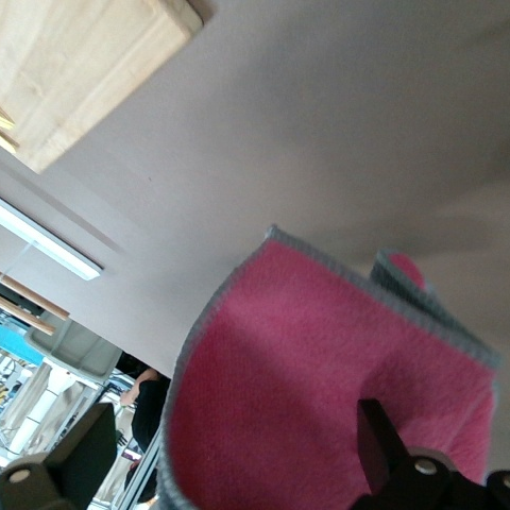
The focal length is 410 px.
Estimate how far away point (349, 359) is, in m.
0.164
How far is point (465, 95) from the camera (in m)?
0.206
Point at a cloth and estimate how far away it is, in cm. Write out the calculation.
Pixel: (299, 337)
Endpoints: (176, 365), (493, 389)
Size in pixels = sqrt((493 - 176)^2 + (389 - 365)^2) = 318 px
Real size ≈ 12.2 cm
Depth = focal length * real size / size in pixels = 410 * 12.2 / 318 = 15.7 cm
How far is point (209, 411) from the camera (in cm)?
16.4
